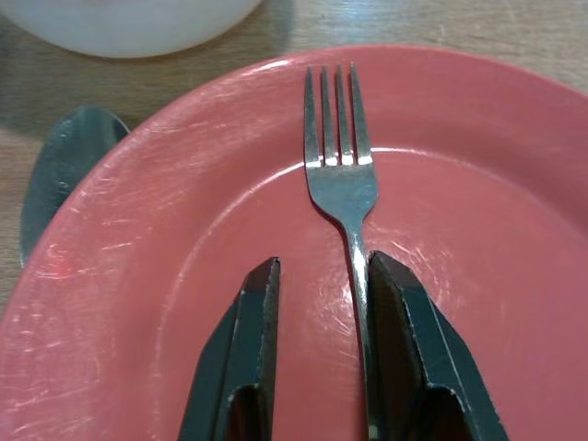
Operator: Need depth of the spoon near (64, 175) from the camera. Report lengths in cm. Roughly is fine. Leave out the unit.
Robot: 12
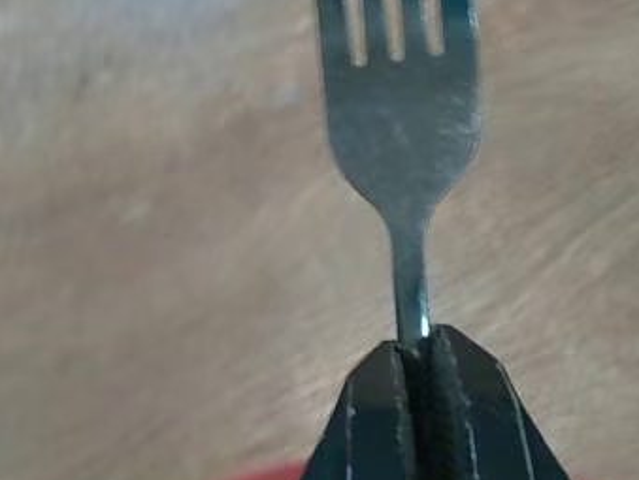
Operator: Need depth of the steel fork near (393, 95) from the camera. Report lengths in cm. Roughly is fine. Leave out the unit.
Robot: 11
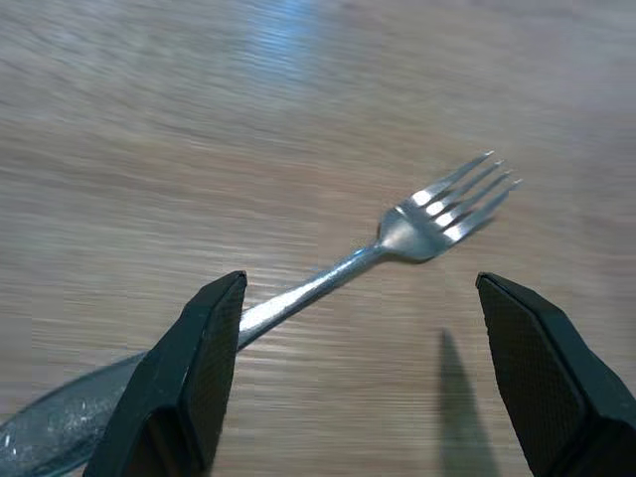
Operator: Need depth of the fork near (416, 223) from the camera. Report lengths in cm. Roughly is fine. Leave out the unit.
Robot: 14
